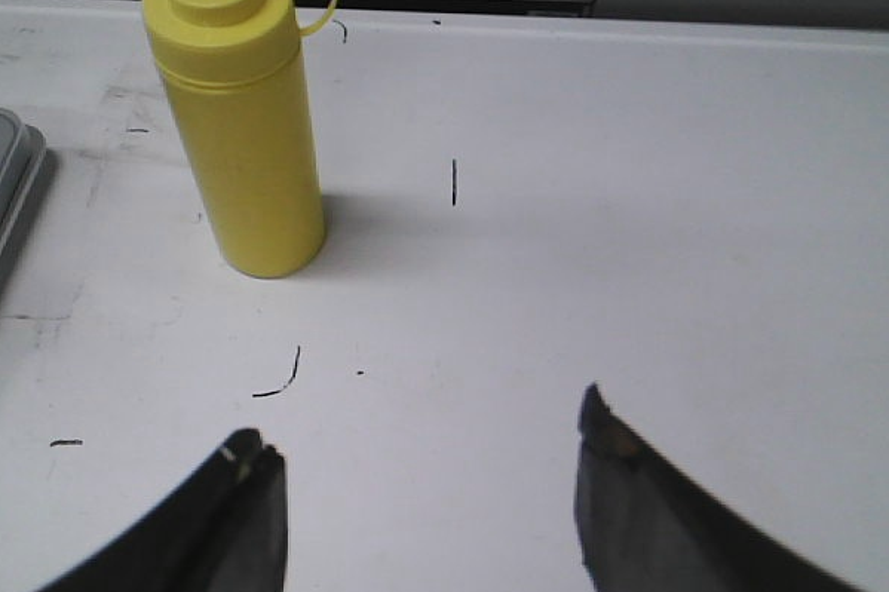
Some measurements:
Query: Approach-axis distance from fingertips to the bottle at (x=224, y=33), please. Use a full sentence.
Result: The bottle lies ahead of the gripper tips, along the gripper axis, by 201 millimeters.
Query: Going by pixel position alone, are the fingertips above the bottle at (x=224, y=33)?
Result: No.
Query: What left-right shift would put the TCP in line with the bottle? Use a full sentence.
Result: The lateral move that lines the hand up with the bottle is 77 millimeters to the left.
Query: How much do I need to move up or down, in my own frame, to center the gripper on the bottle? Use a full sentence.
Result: The up/down offset of the bottle from the tool axis, in the gripper's own frame, is 59 millimeters up.
